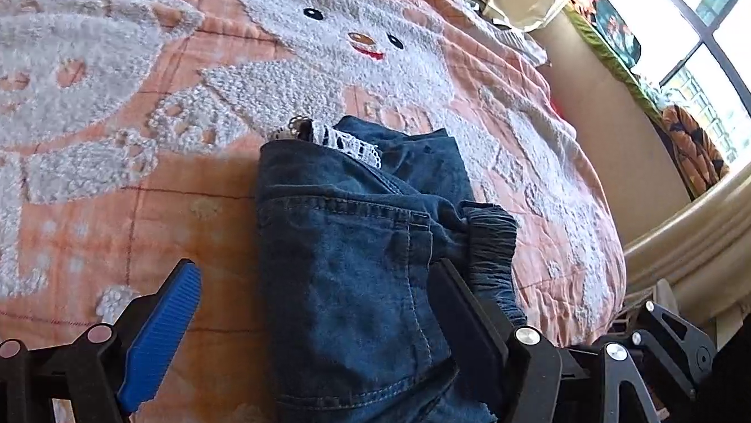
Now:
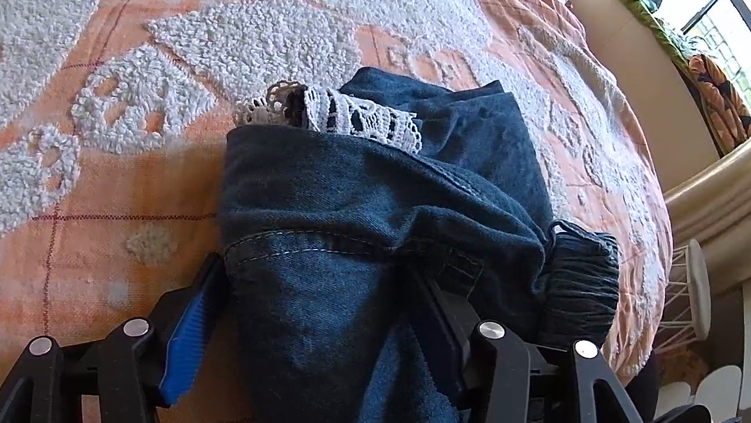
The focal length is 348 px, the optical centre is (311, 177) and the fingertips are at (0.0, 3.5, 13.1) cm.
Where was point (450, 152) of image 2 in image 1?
[401, 173]
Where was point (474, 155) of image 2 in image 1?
[418, 177]
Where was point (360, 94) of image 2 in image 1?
[343, 131]
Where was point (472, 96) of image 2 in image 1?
[421, 138]
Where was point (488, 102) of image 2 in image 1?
[432, 142]
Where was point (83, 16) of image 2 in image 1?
[151, 56]
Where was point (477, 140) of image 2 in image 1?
[421, 167]
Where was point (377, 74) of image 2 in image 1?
[355, 121]
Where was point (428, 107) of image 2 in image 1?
[388, 144]
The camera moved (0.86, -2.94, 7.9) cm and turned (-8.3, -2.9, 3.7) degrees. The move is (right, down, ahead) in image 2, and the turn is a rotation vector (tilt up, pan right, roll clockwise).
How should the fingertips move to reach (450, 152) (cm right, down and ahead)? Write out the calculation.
Same point in image 1: (401, 173)
Lens distortion: small
With the camera's turn undone = (401, 173) rotated by (8.3, 2.9, -3.7) degrees = (419, 115)
Shift in y = 115 - 152 = -37 px
Pixels from centre = 115 - 177 = -62 px
Depth = (focal length * move down - pixels from centre * move ahead) / shift = (348 * (-2.94) - (-62) * 7.9) / (-37) = (-1023.12 - (-489.8)) / (-37) = -533.32 / (-37) = 14.4 cm
Right of the camera ≈ 6.1 cm
Down from the camera ≈ -1.1 cm
Offset = (right, down, depth) - fingertips = (6.1, -1.1, 14.4) - (0.0, 3.5, 13.1) = (6.1, -4.6, 1.3) cm
Between the fingers? no
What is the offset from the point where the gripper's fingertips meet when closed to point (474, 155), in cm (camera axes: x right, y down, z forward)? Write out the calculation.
Same point in image 1: (418, 177)
Lens distortion: too large to triangulate
Depth by eye ≈ 15.6 cm
Right of the camera ≈ 8.0 cm
Down from the camera ≈ -1.1 cm
Offset = (right, down, depth) - fingertips = (8.0, -1.1, 15.6) - (0.0, 3.5, 13.1) = (8.0, -4.6, 2.5) cm
Between the fingers? no
